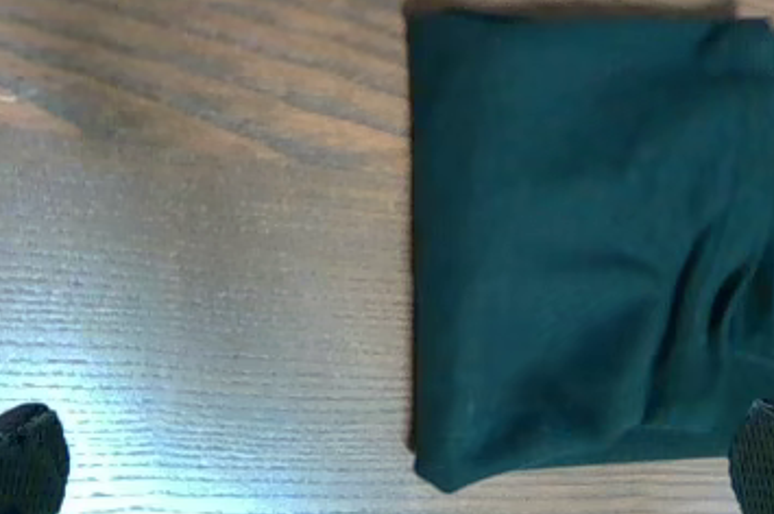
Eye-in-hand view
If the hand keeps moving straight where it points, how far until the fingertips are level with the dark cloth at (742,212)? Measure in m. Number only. 0.219
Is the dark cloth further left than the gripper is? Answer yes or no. No
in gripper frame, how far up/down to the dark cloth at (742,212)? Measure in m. down 0.081
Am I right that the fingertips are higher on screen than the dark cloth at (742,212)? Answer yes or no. No
